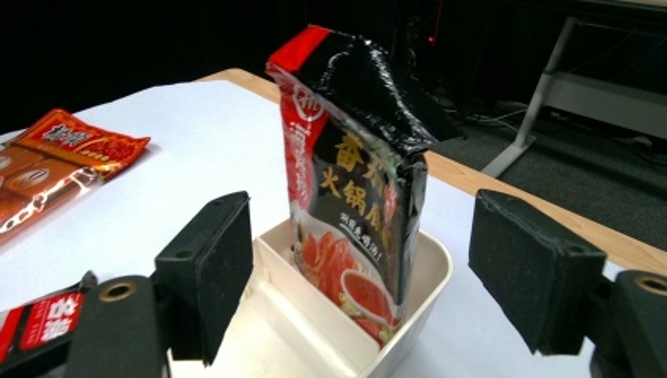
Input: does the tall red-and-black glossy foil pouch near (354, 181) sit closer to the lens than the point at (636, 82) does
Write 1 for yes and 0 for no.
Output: 1
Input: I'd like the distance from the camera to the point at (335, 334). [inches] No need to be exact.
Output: Approx. 10 in
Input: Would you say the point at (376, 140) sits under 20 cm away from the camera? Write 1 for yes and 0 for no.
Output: 1
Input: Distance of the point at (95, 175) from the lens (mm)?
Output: Approx. 408 mm
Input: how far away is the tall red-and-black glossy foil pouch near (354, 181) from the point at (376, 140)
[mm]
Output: Approx. 67 mm
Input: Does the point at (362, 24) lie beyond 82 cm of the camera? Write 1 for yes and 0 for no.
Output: 1
